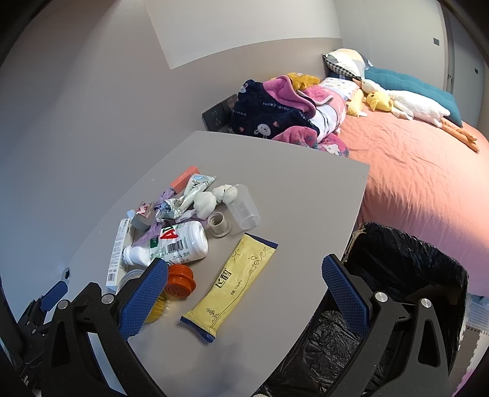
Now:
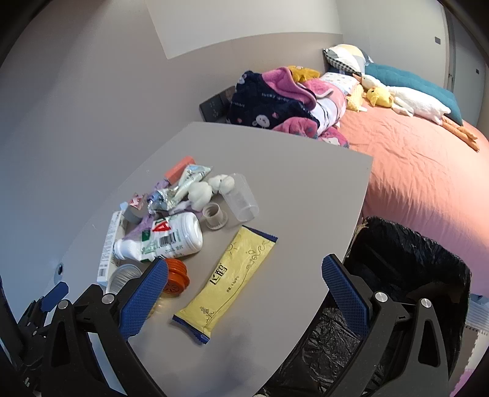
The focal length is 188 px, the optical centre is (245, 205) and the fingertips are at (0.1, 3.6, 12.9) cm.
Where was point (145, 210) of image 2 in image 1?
[152, 218]
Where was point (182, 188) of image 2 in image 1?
[187, 197]
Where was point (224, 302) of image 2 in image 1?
[228, 304]
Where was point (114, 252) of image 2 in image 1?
[123, 258]
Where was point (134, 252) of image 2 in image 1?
[143, 258]
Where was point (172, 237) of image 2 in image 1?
[180, 244]
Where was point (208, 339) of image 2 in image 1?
[214, 338]
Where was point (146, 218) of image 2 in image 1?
[154, 226]
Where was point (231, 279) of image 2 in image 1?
[235, 282]
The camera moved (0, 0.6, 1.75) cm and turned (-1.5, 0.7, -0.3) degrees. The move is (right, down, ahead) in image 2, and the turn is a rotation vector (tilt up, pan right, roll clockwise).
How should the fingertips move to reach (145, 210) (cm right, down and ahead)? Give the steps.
Same point in image 1: (152, 218)
Lens distortion: too large to triangulate
Depth by eye ≈ 26.6 cm
Right of the camera ≈ -15.8 cm
Down from the camera ≈ 0.8 cm
From the fingertips = (right, down, depth) − fingertips = (-15.8, 0.8, 26.6) − (0.1, 3.6, 12.9) = (-15.9, -2.8, 13.7) cm
Would closing now pinch that exact spot? no
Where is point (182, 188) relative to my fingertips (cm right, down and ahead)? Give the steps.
Same point in image 1: (187, 197)
Lens distortion: small
With the camera's turn undone = (187, 197) rotated by (1.5, -0.7, 0.3) degrees = (184, 192)
Disparity in y = 192 − 188 = 4 px, too small to triangulate
Depth by eye ≈ 29.0 cm
Right of the camera ≈ -10.1 cm
Down from the camera ≈ -2.8 cm
From the fingertips = (right, down, depth) − fingertips = (-10.1, -2.8, 29.0) − (0.1, 3.6, 12.9) = (-10.2, -6.4, 16.1) cm
Would closing now pinch that exact spot? no
